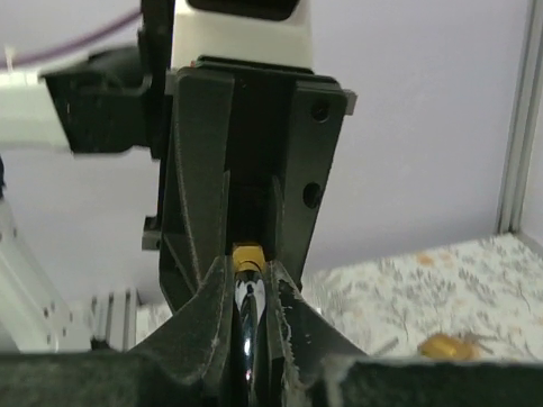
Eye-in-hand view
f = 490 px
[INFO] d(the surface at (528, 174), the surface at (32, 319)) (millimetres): 842
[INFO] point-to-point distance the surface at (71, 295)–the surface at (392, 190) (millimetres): 607
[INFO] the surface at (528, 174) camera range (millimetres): 899
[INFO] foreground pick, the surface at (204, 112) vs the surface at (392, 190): surface at (204, 112)
